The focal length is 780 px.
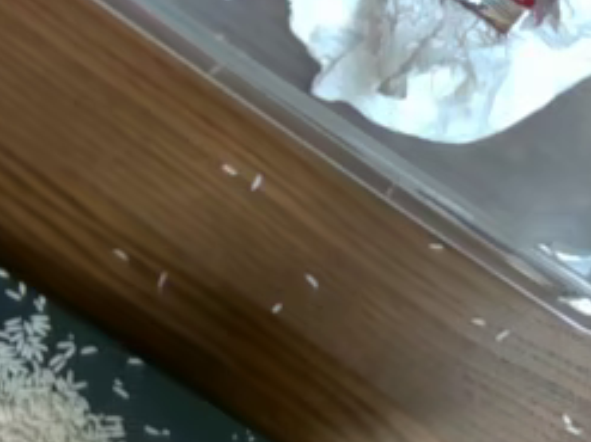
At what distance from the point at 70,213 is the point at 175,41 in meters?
0.081

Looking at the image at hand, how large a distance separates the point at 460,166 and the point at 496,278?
0.049m

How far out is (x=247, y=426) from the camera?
32.5 centimetres

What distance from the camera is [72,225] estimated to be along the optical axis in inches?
13.38

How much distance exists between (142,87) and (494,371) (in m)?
0.185

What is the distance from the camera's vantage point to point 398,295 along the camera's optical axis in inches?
12.70

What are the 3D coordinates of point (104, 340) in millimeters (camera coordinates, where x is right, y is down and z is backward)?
(-75, 49, -332)

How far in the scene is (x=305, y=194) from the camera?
330mm

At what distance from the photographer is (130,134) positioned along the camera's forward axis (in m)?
0.339

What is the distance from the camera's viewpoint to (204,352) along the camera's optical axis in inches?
13.02

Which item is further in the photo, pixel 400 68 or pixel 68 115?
pixel 68 115

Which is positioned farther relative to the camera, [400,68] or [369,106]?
[369,106]

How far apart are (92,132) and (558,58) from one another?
18.8cm

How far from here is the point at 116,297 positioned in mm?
336

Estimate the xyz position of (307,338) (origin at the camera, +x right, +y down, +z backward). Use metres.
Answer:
(0.006, 0.049, -0.326)

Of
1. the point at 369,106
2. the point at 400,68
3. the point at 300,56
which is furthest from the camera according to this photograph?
the point at 300,56

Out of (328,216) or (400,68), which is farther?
(328,216)

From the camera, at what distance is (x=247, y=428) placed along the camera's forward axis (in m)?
0.324

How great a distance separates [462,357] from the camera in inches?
12.52

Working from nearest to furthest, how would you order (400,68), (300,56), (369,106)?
(400,68) < (369,106) < (300,56)

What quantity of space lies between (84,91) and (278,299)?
0.114 metres

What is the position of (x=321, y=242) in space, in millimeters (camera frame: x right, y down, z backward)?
(12, 9, -328)

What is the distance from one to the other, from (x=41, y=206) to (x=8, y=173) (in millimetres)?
18
